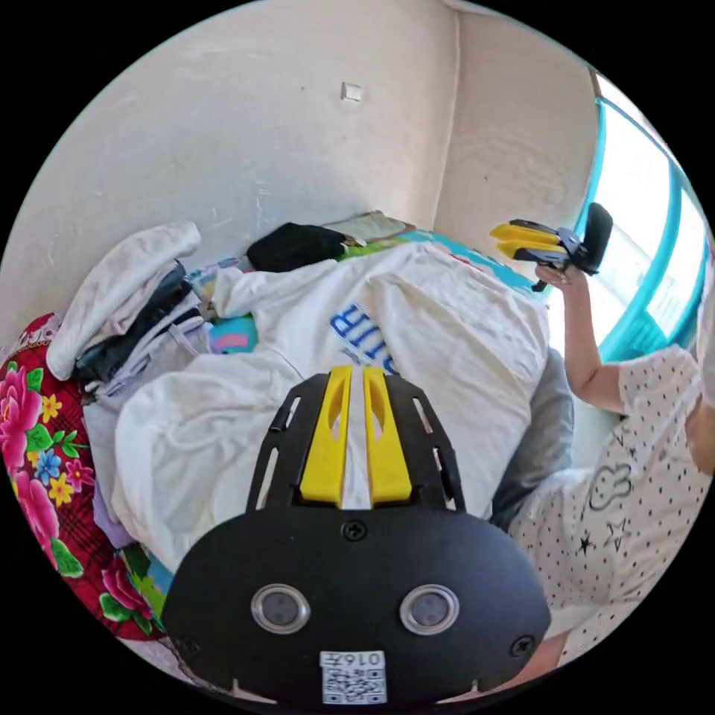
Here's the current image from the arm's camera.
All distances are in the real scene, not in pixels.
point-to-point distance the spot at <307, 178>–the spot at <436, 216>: 128.9 cm
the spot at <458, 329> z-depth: 44.4 cm
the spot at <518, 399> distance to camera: 35.0 cm
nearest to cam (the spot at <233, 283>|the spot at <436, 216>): The spot at <233, 283>
